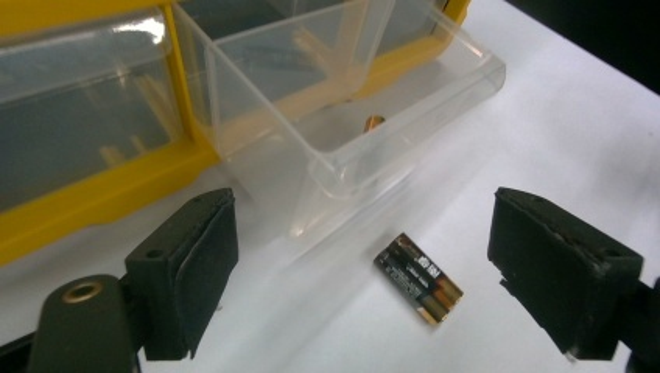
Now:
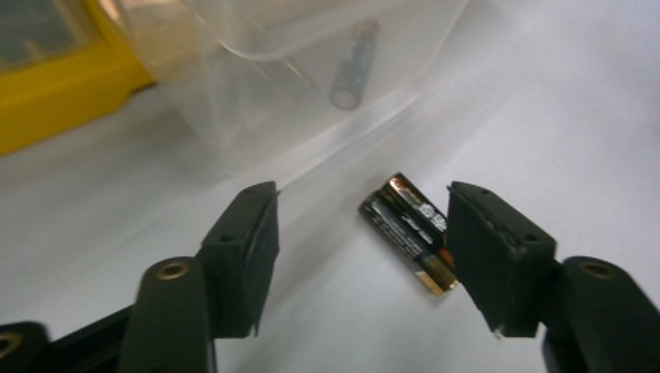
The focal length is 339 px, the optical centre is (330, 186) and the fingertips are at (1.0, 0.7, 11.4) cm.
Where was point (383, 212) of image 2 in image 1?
[393, 263]
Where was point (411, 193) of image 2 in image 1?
[412, 249]
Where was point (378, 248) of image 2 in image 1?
[389, 291]
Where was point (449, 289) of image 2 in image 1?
[441, 321]
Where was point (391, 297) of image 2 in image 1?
[400, 327]
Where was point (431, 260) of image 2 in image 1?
[428, 299]
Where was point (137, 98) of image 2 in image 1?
[203, 172]
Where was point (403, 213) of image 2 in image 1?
[407, 264]
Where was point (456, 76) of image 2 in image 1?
[442, 150]
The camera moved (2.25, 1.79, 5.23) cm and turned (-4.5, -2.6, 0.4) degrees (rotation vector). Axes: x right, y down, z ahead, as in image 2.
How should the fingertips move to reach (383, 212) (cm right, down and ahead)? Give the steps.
In image 1: (393, 263)
Lens distortion: small
With the camera's turn undone = (393, 263) rotated by (4.5, 2.6, -0.4) degrees = (408, 236)
Disparity in x = 408 - 383 = 25 px
Pixels from centre = 408 - 330 = 78 px
Depth = (focal length × move right - pixels from centre × move ahead) / disparity = (339 × 2.25 - 78 × 5.23) / 25 = (762.75 - 407.94) / 25 = 354.81 / 25 = 14.2 cm
Right of the camera = (x - centre x) × depth / focal length = (383 - 330) × 14.2 / 339 = 2.2 cm
Down from the camera = (y - centre y) × depth / focal length = (212 - 186) × 14.2 / 339 = 1.1 cm
From the fingertips = (right, down, depth) - fingertips = (2.2, 1.1, 14.2) - (1.0, 0.7, 11.4) = (1.2, 0.4, 2.8) cm
Between the fingers? no
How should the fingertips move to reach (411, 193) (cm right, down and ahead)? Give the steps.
In image 1: (412, 249)
Lens distortion: small
With the camera's turn undone = (412, 249) rotated by (4.5, 2.6, -0.4) degrees = (428, 222)
Disparity in y = 222 - 193 = 29 px
Pixels from centre = 222 - 186 = 36 px
Depth = (focal length × move down - pixels from centre × move ahead) / disparity = (339 × 1.79 - 36 × 5.23) / 29 = (606.81 - 188.28) / 29 = 418.53 / 29 = 14.4 cm
Right of the camera = (x - centre x) × depth / focal length = (411 - 330) × 14.4 / 339 = 3.4 cm
Down from the camera = (y - centre y) × depth / focal length = (193 - 186) × 14.4 / 339 = 0.3 cm
From the fingertips = (right, down, depth) - fingertips = (3.4, 0.3, 14.4) - (1.0, 0.7, 11.4) = (2.4, -0.4, 3.0) cm
Between the fingers? no
